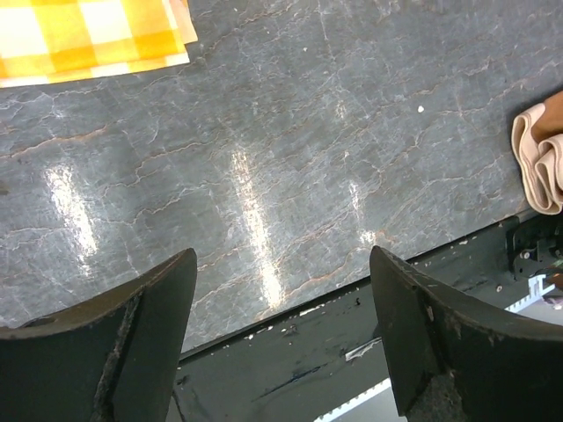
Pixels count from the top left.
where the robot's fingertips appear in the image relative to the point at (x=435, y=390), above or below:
Above.
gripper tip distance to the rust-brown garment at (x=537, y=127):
41.3 cm.
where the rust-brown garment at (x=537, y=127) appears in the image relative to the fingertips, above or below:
Above.
